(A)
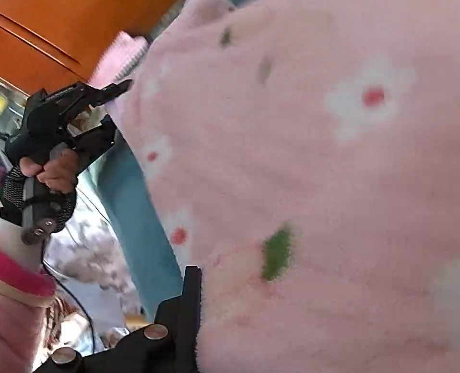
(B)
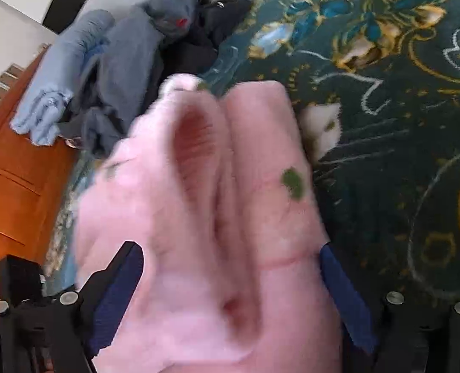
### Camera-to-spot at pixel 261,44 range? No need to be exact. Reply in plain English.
In this image, the depth of the spot at pixel 261,44 is roughly 29 centimetres.

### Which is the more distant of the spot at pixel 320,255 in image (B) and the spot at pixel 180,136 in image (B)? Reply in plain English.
Out of the spot at pixel 320,255 in image (B) and the spot at pixel 180,136 in image (B), the one further from the camera is the spot at pixel 180,136 in image (B).

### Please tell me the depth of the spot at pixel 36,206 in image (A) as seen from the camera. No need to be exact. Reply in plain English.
From the lens, the spot at pixel 36,206 in image (A) is about 26 centimetres away.

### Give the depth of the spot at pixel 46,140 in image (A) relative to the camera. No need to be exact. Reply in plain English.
The z-distance from the camera to the spot at pixel 46,140 in image (A) is 29 centimetres.

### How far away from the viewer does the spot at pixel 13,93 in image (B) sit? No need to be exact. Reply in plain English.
As far as I can tell, the spot at pixel 13,93 in image (B) is 106 centimetres from the camera.

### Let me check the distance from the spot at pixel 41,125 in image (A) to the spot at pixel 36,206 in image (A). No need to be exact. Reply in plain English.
The distance separating the spot at pixel 41,125 in image (A) and the spot at pixel 36,206 in image (A) is roughly 10 centimetres.

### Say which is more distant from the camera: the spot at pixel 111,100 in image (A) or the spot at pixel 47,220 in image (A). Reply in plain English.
Between the spot at pixel 111,100 in image (A) and the spot at pixel 47,220 in image (A), the greater distance from the camera belongs to the spot at pixel 111,100 in image (A).

